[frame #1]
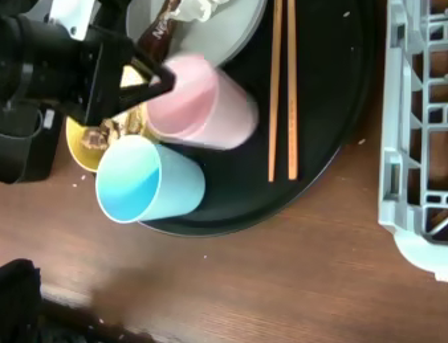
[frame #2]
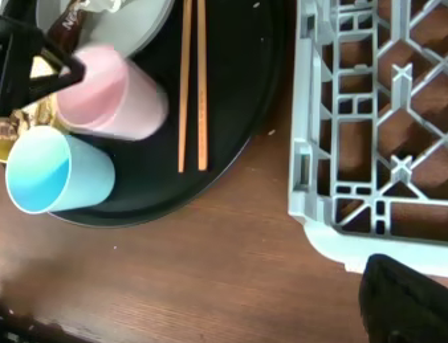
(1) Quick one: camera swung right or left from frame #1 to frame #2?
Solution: right
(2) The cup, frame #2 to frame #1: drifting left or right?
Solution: right
